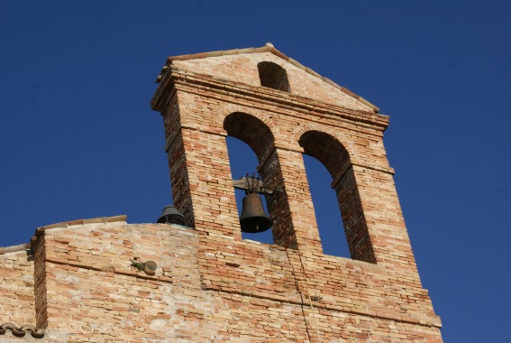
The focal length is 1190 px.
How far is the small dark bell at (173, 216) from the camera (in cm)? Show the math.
Edges: (156, 220), (186, 223)
True size: about 34.7 cm
Size in the image = sqrt((186 - 156)^2 + (223 - 220)^2) = 30 px
Distance from the camera = focal length * true size / size in the image = 1190 * 34.7 / 30 = 1376.4 cm
